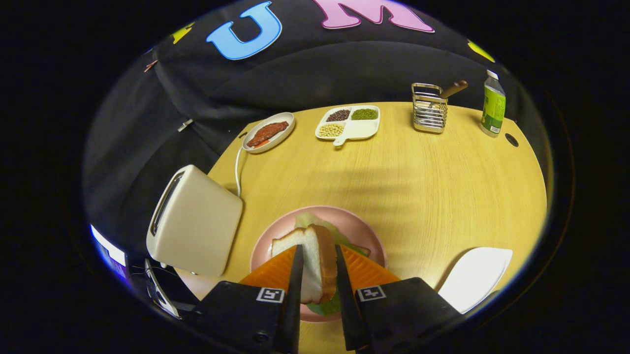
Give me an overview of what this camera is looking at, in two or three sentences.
A two-fingered gripper reaches over a light wooden table and is at a sandwich on a pink plate. Around the table are a cream appliance, a dish of reddish food, a divided white dish, a wire basket and a green bottle. Behind it is a dark cloth backdrop with large colourful letters.

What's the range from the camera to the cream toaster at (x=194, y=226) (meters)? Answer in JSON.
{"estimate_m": 0.207}

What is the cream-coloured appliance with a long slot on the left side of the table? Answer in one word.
Toaster

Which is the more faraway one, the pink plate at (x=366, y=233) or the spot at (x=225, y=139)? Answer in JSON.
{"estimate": "spot at (x=225, y=139)"}

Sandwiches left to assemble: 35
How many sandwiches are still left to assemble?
There are 35 sandwiches left to assemble.

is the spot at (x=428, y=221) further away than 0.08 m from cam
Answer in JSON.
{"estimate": true}

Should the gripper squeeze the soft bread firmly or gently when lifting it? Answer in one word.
Gently

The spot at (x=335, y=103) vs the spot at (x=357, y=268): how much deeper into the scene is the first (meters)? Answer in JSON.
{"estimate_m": 0.445}

